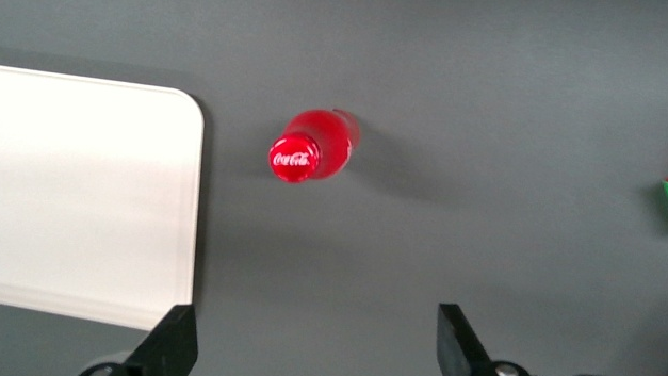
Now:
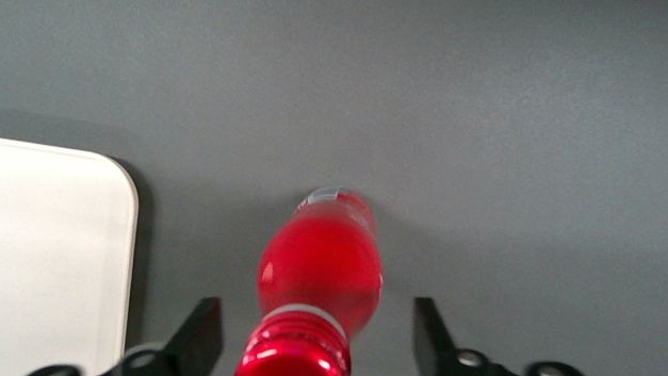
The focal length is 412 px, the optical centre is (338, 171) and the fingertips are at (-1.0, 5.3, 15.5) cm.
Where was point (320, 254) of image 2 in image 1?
[313, 124]
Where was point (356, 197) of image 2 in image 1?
[345, 113]
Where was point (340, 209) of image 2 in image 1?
[331, 113]
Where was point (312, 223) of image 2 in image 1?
[313, 114]
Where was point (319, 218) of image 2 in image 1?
[317, 113]
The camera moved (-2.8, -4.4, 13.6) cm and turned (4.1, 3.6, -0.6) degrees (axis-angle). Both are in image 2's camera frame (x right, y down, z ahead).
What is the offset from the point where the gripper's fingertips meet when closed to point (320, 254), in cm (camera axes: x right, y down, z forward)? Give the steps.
Same point in image 1: (313, 124)
Lens distortion: small
Without the rotation = (313, 124) rotated by (-4.1, -3.6, 0.6) degrees = (287, 153)
Shift in y = 153 − 254 = -101 px
Pixels from centre = 153 − 171 = -18 px
Depth = (focal length × move down − pixels from centre × move ahead) / shift = (412 × (-4.4) − (-18) × 13.6) / (-101) = (-1812.8 − (-244.8)) / (-101) = -1568 / (-101) = 15.5 cm
Right of the camera = (x − centre x) × depth / focal length = (320 − 338) × 15.5 / 412 = -0.7 cm
Down from the camera = (y − centre y) × depth / focal length = (254 − 171) × 15.5 / 412 = 3.1 cm
Offset = (right, down, depth) − fingertips = (-0.7, 3.1, 15.5) − (-1.0, 5.3, 15.5) = (0.3, -2.2, 0.0) cm
Between the fingers? no
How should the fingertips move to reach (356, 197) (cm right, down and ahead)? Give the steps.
Same point in image 1: (345, 113)
Lens distortion: small
Without the rotation = (345, 113) rotated by (-4.1, -3.6, 0.6) degrees = (320, 143)
Shift in y = 143 − 197 = -54 px
Pixels from centre = 143 − 171 = -28 px
Depth = (focal length × move down − pixels from centre × move ahead) / shift = (412 × (-4.4) − (-28) × 13.6) / (-54) = (-1812.8 − (-380.8)) / (-54) = -1432 / (-54) = 26.5 cm
Right of the camera = (x − centre x) × depth / focal length = (356 − 338) × 26.5 / 412 = 1.2 cm
Down from the camera = (y − centre y) × depth / focal length = (197 − 171) × 26.5 / 412 = 1.7 cm
Offset = (right, down, depth) − fingertips = (1.2, 1.7, 26.5) − (-1.0, 5.3, 15.5) = (2.2, -3.6, 11.0) cm
Between the fingers? no
